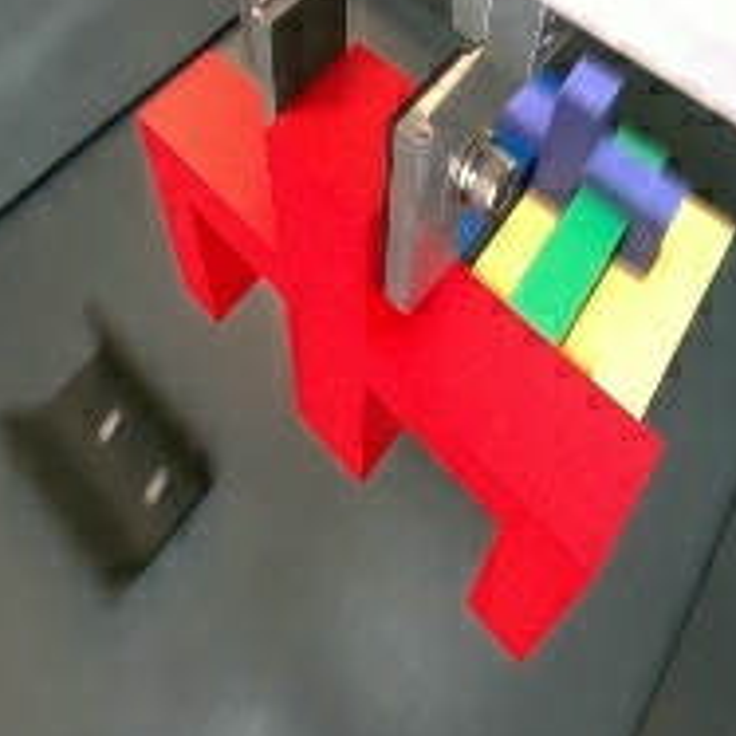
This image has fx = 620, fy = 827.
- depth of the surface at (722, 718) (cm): 36.4
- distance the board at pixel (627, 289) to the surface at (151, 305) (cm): 35.1
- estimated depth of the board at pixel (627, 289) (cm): 44.0
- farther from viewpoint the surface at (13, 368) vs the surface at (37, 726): surface at (13, 368)
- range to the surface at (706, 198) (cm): 53.5
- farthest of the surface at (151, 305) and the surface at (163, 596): surface at (151, 305)
